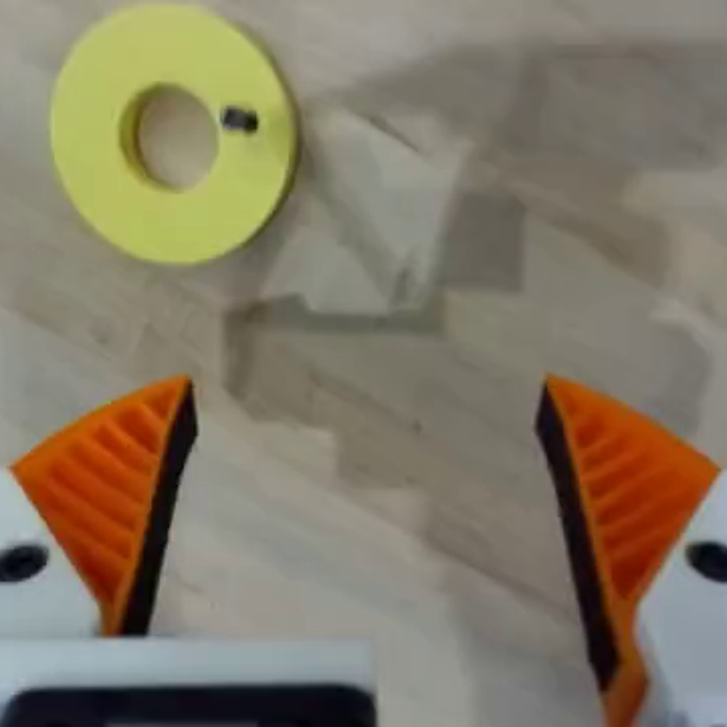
1. How wide is the yellow disc at [160, 47], so I know how far to open the claw? A rough figure will do.
3 in
2. Camera distance of the yellow disc at [160, 47]? A rough figure will do.
10 in
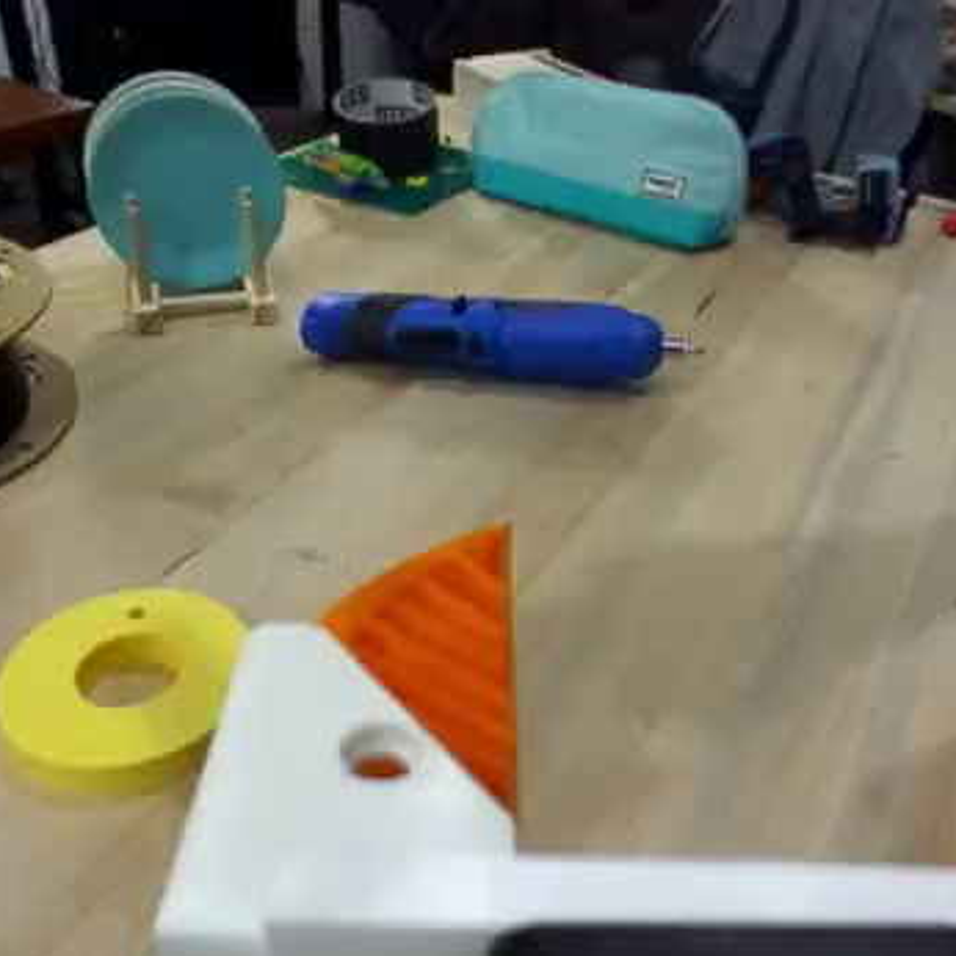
3. How wide is the teal pouch at [612, 153], so I know how far to open the claw? A rough figure will do.
4 in
4. Camera distance of the teal plate at [180, 150]? A rough figure will do.
24 in
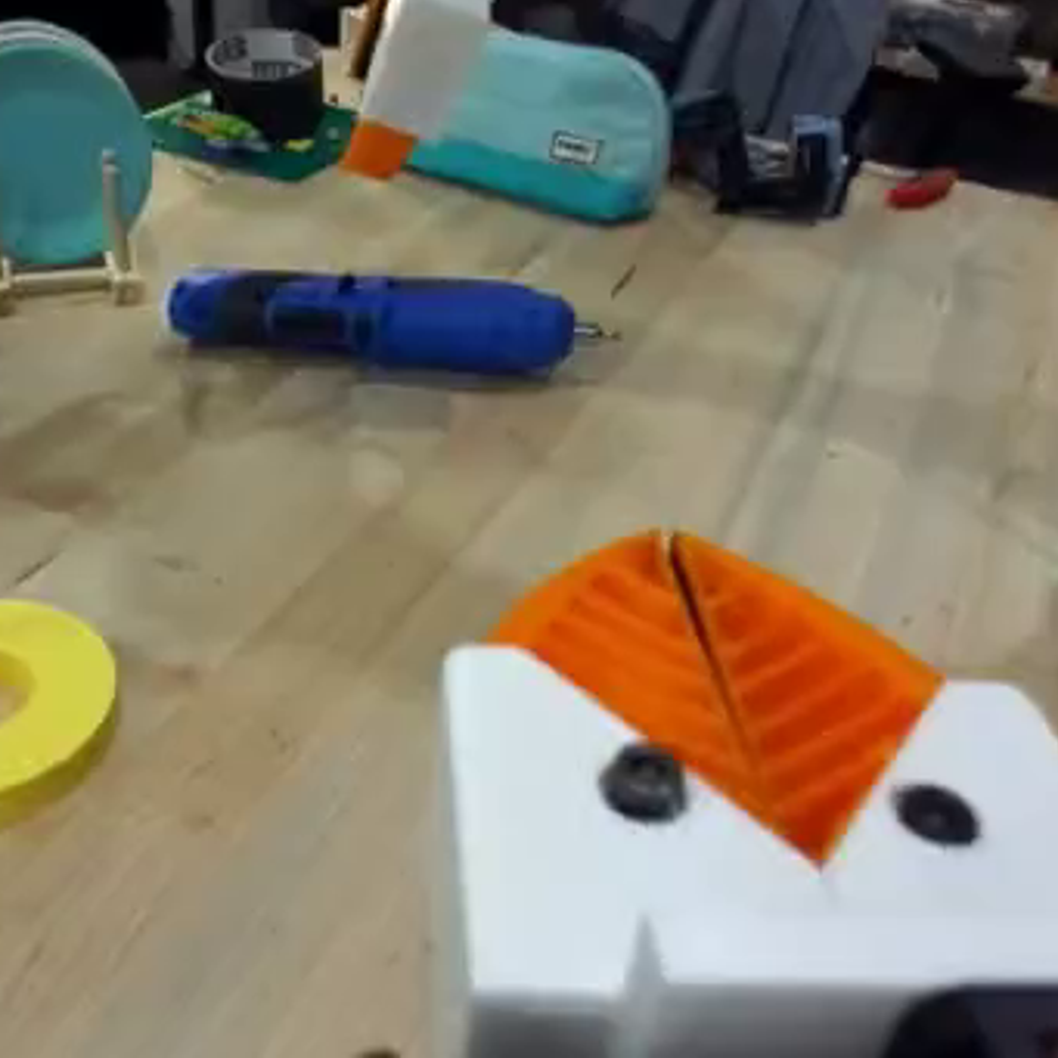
5. Camera distance of the small wooden stand at [10, 280]? A rough figure will do.
24 in
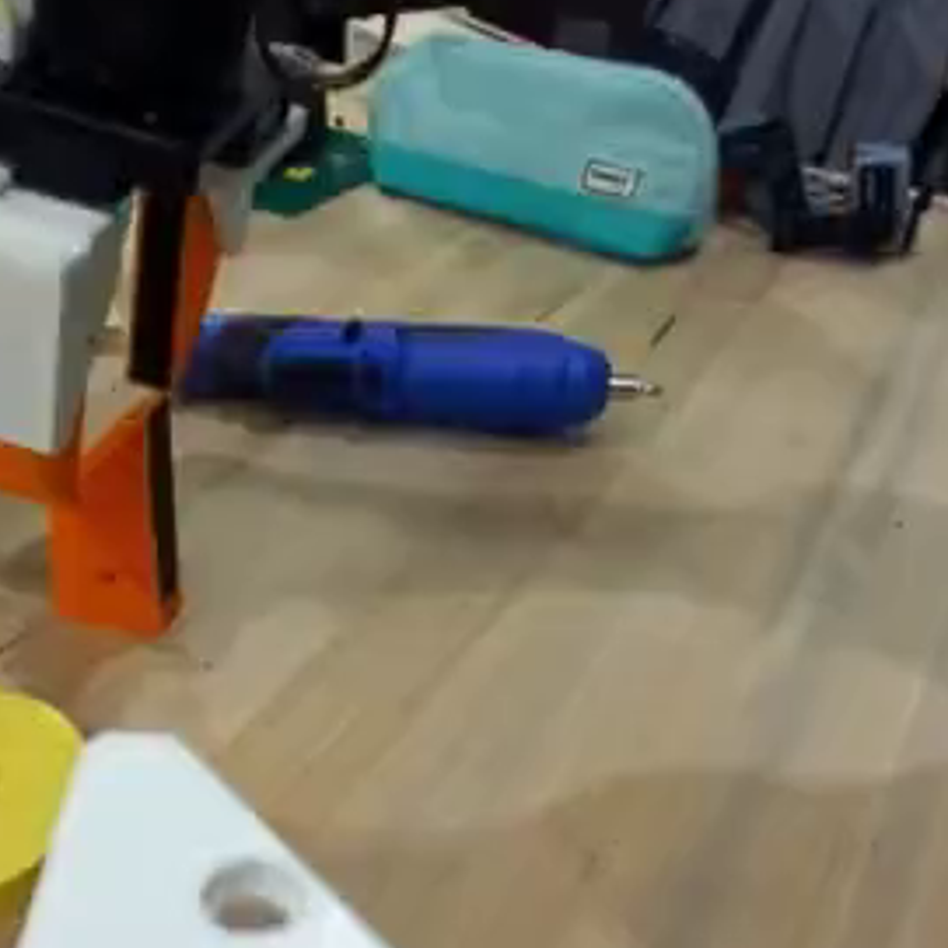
6. Camera distance of the teal pouch at [557, 141]? A rough figure will do.
30 in
